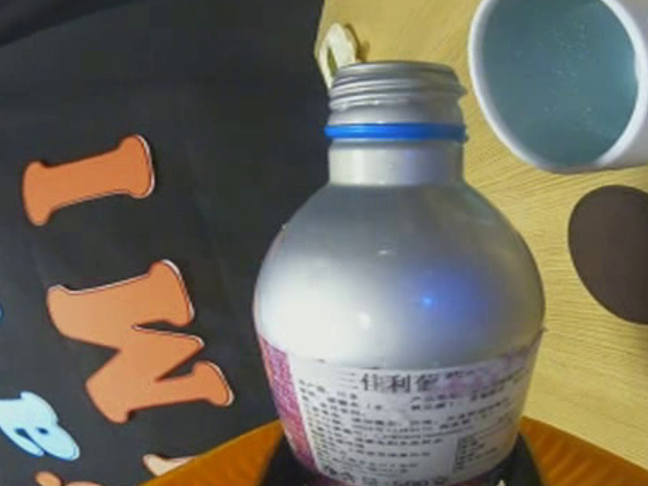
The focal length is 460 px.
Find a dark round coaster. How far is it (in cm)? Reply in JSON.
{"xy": [636, 262], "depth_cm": 19.7}
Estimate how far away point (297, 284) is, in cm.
8.3
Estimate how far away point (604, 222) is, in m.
0.21
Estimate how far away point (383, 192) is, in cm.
8.5
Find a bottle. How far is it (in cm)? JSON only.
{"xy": [397, 283], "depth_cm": 7.8}
